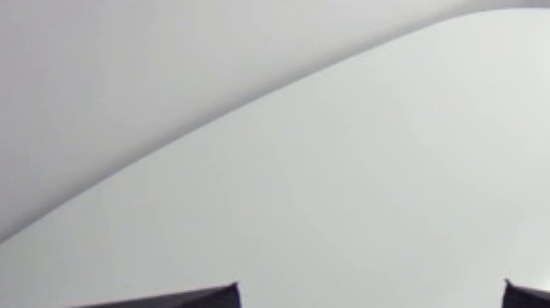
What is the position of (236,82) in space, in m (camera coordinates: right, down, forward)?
(-0.061, -0.110, 0.688)

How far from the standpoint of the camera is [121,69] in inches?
22.82

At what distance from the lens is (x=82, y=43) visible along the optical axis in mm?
531

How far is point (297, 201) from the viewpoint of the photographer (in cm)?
52.0

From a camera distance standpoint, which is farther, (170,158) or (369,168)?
(170,158)

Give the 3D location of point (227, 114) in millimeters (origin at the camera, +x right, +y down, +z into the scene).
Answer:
(-77, -64, 707)

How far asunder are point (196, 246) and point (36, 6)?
1.165 feet

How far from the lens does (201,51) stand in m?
0.631

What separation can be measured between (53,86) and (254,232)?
0.330 m

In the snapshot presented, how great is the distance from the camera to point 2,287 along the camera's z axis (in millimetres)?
509

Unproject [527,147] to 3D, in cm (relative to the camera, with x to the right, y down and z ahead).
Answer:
(32.7, -1.2, 51.2)

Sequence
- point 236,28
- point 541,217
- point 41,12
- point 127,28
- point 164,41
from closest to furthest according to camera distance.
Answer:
point 541,217, point 41,12, point 127,28, point 164,41, point 236,28

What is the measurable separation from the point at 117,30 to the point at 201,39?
0.127 meters

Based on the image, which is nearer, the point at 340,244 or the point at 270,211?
the point at 340,244

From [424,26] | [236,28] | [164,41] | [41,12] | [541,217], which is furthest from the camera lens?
[424,26]

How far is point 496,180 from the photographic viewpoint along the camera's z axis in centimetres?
48.0

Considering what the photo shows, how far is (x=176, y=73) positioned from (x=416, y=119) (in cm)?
34.8

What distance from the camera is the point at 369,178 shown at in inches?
20.74

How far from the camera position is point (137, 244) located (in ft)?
1.707

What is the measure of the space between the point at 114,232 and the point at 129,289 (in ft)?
0.318

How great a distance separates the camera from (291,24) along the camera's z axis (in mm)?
680

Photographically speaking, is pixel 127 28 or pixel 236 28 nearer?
pixel 127 28

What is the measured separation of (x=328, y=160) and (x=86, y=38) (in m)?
0.358
